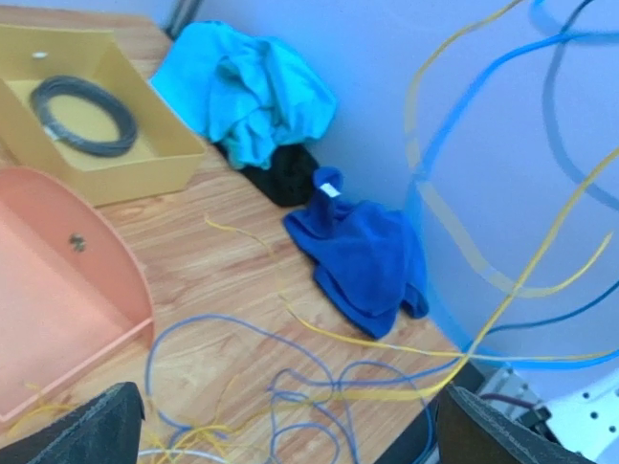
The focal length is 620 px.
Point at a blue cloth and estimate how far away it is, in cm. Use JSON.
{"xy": [237, 83], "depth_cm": 80.3}
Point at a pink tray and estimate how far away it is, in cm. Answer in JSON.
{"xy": [3, 306], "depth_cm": 50.0}
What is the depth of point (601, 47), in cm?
68.3
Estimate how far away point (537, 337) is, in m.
0.836
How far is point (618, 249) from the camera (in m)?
0.741
